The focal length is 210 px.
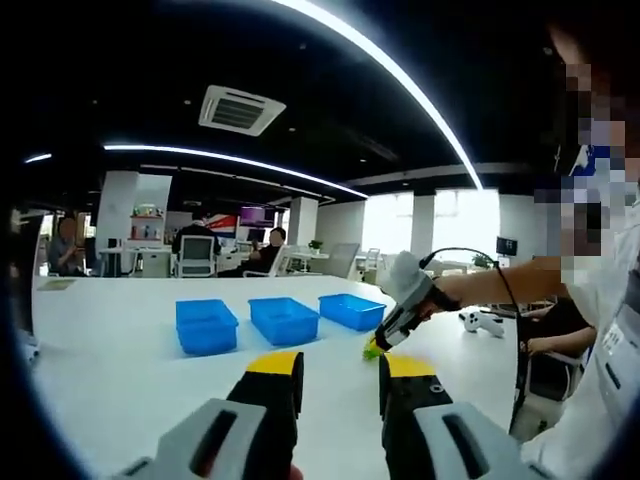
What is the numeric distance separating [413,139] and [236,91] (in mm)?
2520

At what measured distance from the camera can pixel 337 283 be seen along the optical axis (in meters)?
1.214

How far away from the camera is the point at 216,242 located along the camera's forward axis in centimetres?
237.5

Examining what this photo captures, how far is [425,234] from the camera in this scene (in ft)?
13.690

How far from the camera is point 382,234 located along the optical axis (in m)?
4.825

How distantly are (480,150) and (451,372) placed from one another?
3.591 m

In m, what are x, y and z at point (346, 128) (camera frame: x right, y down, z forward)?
(0.156, -1.858, 2.633)

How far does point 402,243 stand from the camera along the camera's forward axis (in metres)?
4.506

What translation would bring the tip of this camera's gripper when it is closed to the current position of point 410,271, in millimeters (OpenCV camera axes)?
(119, -30, 192)

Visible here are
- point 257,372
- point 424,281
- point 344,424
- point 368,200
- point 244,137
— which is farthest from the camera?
point 368,200

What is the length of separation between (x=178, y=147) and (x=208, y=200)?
238.1 centimetres

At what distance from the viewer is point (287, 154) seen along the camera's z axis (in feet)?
11.370

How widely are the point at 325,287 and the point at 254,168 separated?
160.07 inches

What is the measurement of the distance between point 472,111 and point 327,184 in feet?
10.813

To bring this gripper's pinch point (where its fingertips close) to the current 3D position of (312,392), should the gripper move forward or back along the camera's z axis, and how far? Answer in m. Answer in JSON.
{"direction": "forward", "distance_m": 0.134}

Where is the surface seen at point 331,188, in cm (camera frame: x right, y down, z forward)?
(-9.9, -171.2, 501.9)

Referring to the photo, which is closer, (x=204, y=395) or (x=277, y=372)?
(x=277, y=372)

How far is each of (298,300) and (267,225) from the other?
2714mm

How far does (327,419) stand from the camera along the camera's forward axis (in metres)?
0.204

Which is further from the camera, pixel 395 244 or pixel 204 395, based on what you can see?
pixel 395 244

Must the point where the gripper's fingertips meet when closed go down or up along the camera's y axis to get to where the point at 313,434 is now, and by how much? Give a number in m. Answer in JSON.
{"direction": "down", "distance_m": 0.145}

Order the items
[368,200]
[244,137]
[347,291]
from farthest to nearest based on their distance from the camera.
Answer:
[368,200]
[244,137]
[347,291]

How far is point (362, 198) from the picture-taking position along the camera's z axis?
5.076 meters

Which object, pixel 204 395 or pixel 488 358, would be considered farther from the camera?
pixel 488 358

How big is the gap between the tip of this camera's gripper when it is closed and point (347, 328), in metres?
0.427

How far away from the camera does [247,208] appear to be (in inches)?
122.52

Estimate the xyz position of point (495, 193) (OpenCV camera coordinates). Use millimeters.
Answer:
(3120, -1267, 3142)
